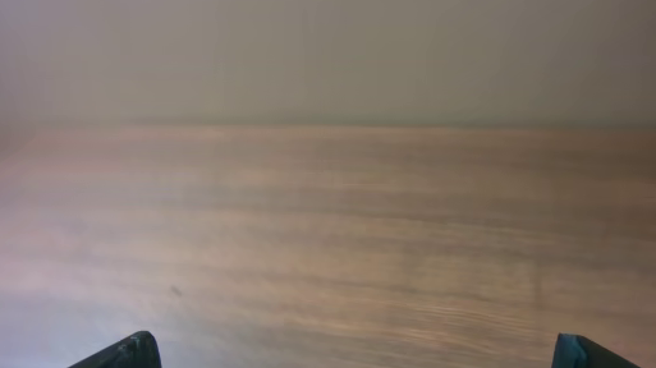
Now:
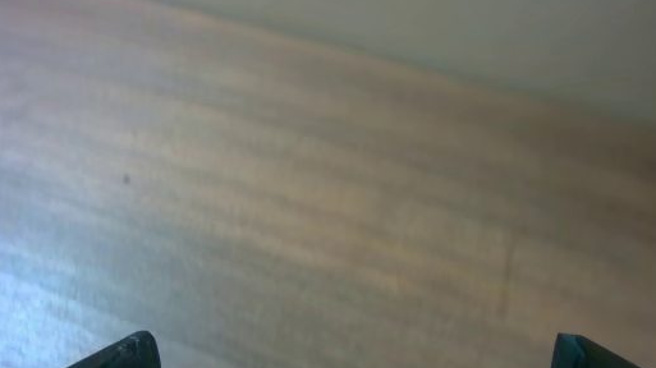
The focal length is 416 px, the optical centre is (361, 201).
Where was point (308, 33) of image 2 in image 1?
[313, 120]
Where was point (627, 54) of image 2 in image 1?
[611, 67]
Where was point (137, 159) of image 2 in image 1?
[182, 270]
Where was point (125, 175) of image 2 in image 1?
[174, 287]
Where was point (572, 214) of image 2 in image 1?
[594, 231]
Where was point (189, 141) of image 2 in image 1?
[225, 243]
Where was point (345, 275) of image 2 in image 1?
[383, 339]
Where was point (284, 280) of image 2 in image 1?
[328, 355]
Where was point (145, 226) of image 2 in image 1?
[197, 330]
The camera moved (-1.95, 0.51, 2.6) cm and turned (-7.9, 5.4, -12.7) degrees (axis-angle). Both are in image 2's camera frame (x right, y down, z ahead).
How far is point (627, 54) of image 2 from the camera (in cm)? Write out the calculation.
Match in image 1: (611, 67)
Lens distortion: small
Corrected for the turn = (611, 67) rotated by (7.9, -5.4, 12.7) degrees = (599, 65)
Parallax in x = 599 - 627 = -28 px
Pixels from centre = 599 - 361 = 238 px
Depth = (focal length * move right - pixels from centre * move ahead) / parallax = (416 * (-1.95) - 238 * 2.6) / (-28) = (-811.2 - 618.8) / (-28) = -1430 / (-28) = 51.1 cm
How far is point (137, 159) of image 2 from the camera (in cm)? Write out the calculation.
Match in image 1: (182, 270)
Lens distortion: small
Corrected for the turn = (182, 270) rotated by (7.9, -5.4, 12.7) degrees = (130, 167)
Parallax in y = 167 - 159 = 8 px, too small to triangulate
Estimated depth ≈ 34.6 cm
